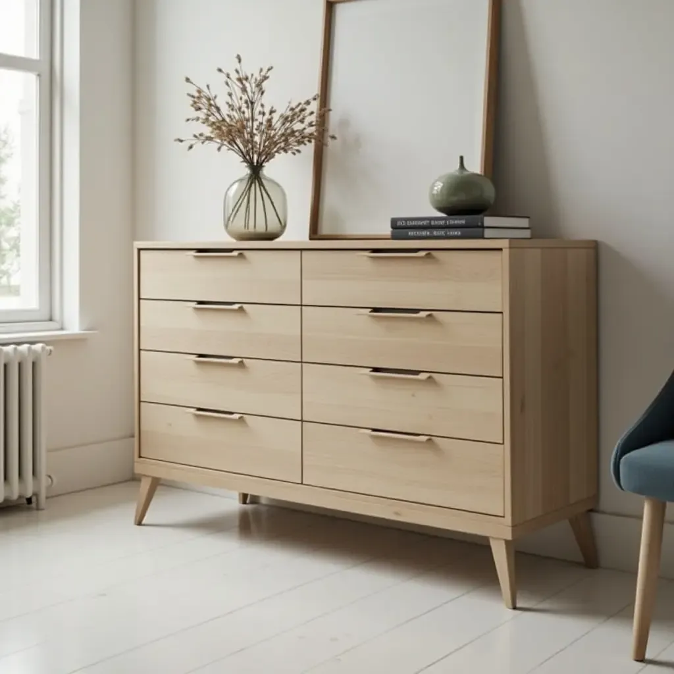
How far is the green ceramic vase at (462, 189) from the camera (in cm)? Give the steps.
Edges: (442, 214), (482, 174)
Actual size ≈ 14.3 cm
Size in pixels = √((482 - 442)² + (214 - 174)²) = 57 px
Focal length ≈ 1030 px
Distance from the camera = focal length · actual size / size in pixels = 1030 · 14.3 / 57 = 258.4 cm
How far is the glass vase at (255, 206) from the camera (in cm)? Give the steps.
Edges: (258, 171), (258, 240)
Actual size ≈ 20.6 cm
Size in pixels = 240 - 171 = 69 px
Distance from the camera = focal length · actual size / size in pixels = 1030 · 20.6 / 69 = 307.5 cm
